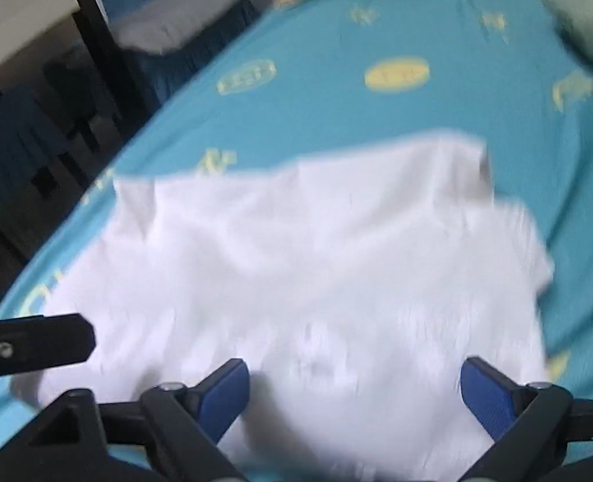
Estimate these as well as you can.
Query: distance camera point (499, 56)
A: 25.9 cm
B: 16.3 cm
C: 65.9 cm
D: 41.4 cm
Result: D
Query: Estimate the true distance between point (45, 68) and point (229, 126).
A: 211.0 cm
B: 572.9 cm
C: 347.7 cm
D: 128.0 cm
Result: D
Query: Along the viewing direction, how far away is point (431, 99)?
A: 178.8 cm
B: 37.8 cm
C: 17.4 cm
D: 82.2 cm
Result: B
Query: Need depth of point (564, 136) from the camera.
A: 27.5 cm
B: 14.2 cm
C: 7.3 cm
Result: A
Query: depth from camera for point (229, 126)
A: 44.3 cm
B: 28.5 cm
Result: A
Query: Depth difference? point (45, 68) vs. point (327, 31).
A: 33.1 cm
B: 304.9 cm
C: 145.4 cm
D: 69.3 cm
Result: D
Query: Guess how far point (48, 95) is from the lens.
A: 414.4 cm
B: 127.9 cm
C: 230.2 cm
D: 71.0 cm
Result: B
